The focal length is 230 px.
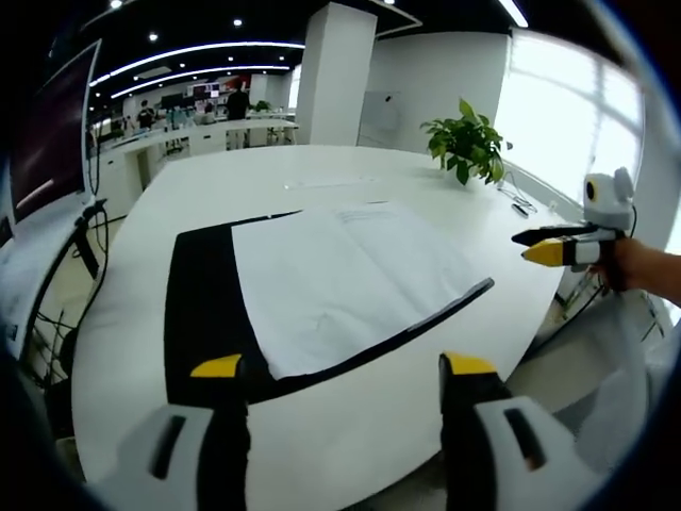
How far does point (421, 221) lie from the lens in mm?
457

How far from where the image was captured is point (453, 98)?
1985 millimetres

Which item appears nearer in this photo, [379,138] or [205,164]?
[205,164]

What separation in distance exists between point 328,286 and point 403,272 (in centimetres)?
11.2

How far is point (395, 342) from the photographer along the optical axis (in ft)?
0.752

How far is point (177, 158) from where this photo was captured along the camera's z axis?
3318 millimetres

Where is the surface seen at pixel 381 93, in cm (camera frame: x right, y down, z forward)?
(59.3, -250.0, 275.6)

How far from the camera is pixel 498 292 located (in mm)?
315

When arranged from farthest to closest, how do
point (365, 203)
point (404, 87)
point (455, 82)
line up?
point (404, 87), point (455, 82), point (365, 203)

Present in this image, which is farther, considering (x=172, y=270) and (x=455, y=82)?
(x=455, y=82)

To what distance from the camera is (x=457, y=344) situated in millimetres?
231

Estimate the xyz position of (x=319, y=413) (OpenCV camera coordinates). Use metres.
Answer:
(-0.020, 0.138, 0.159)

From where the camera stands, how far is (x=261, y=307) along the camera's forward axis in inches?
9.48

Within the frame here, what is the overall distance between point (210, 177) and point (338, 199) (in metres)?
0.416

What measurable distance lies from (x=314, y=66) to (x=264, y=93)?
459.6 cm

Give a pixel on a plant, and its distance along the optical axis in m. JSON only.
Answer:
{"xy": [468, 144], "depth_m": 0.699}

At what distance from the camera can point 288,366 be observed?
0.190 metres

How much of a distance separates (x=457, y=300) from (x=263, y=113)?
5416mm
